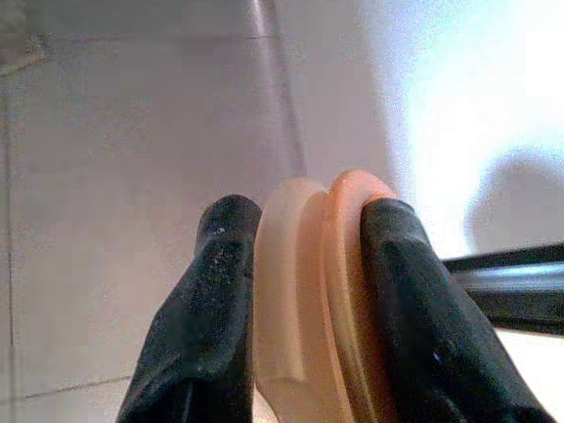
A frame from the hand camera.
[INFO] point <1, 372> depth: 592 mm
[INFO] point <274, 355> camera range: 71 mm
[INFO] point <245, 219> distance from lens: 87 mm
